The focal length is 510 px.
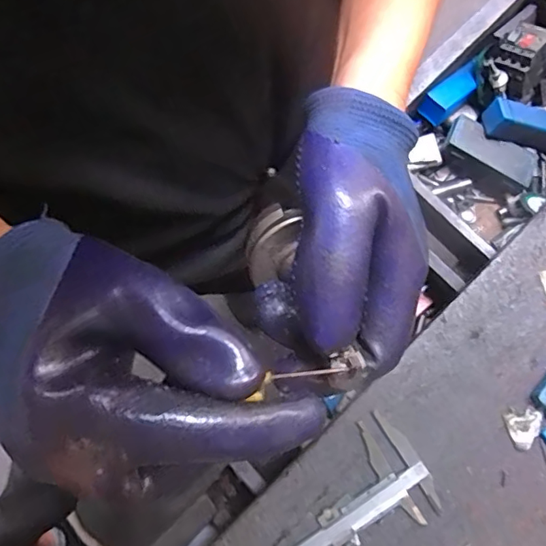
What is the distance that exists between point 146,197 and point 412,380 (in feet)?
1.05

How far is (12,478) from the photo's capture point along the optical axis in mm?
721

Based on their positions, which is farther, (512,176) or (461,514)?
(512,176)

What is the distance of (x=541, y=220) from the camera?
50.2cm

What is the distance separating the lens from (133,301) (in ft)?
0.67

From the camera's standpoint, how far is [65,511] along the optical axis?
2.613 feet

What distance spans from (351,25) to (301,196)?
117 mm

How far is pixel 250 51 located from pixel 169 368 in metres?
0.16

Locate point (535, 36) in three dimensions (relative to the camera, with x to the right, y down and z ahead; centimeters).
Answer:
(32.7, -29.5, 57.2)

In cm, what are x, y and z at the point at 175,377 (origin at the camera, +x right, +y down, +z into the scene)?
(-3.5, 3.8, 21.0)

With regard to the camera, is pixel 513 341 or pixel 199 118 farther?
pixel 513 341

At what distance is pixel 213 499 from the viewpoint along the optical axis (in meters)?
0.58

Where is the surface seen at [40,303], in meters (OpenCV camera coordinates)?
(-0.083, 0.009, 0.203)

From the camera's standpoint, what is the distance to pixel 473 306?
1.644ft

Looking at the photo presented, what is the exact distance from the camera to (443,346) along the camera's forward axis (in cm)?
50.2

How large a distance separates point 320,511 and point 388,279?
349 millimetres

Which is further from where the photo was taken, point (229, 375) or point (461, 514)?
point (461, 514)

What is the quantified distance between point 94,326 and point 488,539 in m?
0.45

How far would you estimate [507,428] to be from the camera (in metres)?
0.49

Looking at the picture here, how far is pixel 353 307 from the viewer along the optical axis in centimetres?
21.4

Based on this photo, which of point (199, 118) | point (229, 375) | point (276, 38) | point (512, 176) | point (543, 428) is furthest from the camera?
point (512, 176)

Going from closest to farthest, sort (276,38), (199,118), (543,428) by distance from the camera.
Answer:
(276,38) < (199,118) < (543,428)

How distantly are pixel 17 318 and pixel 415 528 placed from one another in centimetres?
43.2
